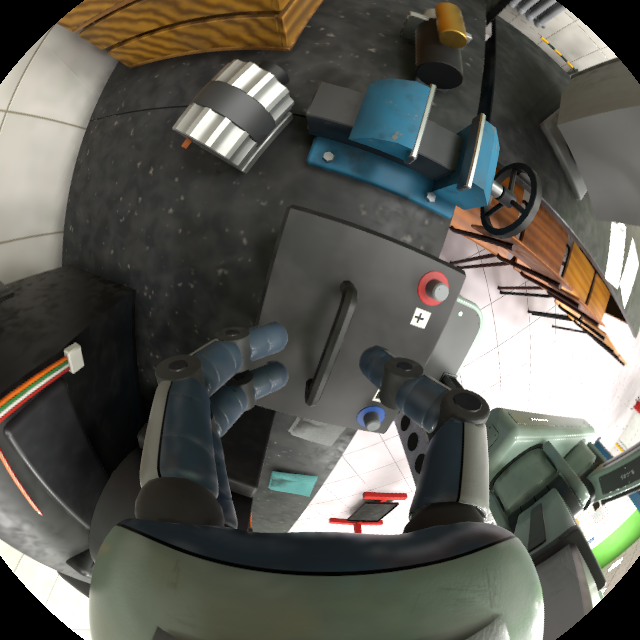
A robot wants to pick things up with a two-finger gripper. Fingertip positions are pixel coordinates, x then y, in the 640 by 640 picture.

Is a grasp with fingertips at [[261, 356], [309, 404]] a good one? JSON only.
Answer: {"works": false, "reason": "slips"}

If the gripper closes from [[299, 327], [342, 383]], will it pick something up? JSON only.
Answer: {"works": true}

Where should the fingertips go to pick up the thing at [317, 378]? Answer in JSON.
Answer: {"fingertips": [[310, 334], [347, 345]]}

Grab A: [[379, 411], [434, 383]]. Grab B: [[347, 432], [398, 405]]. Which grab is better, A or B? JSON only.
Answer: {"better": "B", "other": "misses"}

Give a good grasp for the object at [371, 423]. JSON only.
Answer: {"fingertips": [[364, 433], [378, 399]]}

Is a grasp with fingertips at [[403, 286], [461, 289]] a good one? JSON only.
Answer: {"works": true}

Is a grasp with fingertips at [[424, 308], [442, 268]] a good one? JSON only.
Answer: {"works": true}

